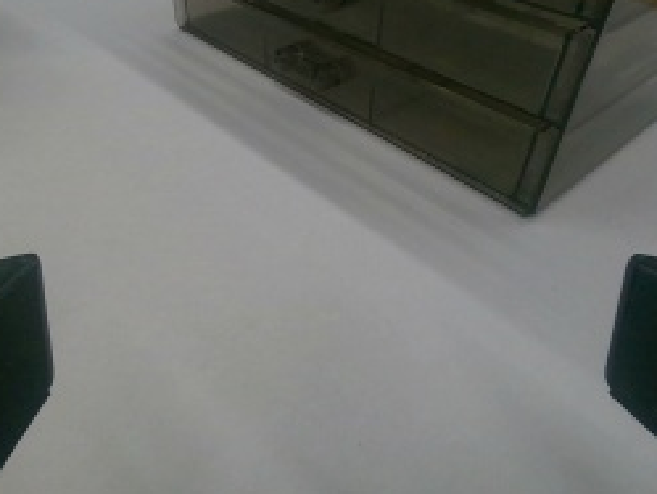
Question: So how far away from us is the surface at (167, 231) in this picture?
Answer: ~202 mm

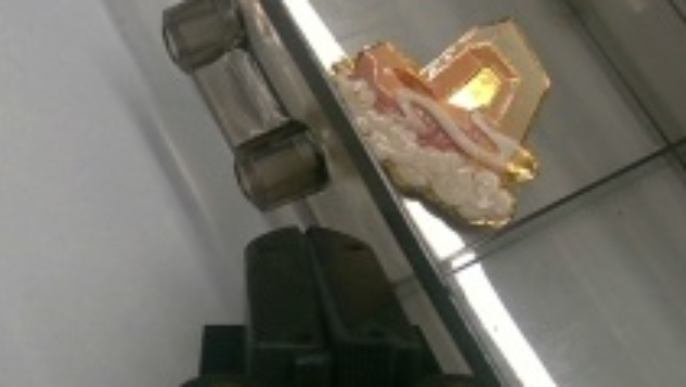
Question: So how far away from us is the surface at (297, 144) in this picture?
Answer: ~99 mm

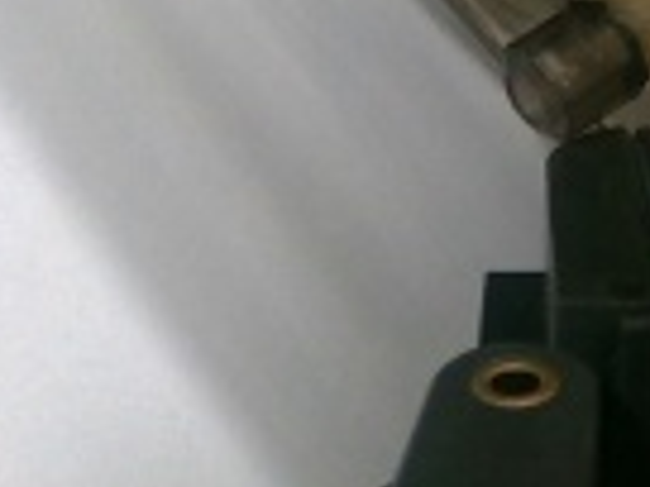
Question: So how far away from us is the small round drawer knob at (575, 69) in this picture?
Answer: ~85 mm

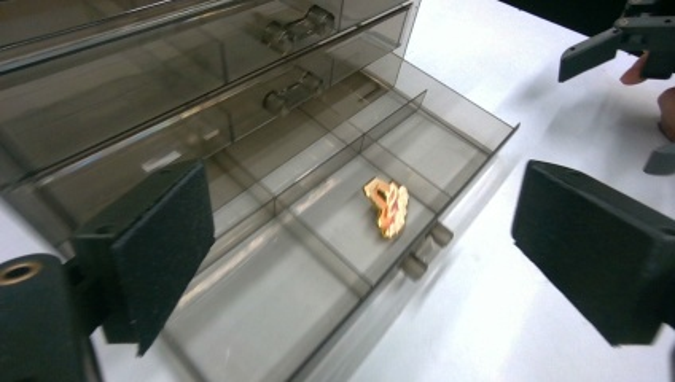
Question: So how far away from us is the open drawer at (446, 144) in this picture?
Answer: ~247 mm

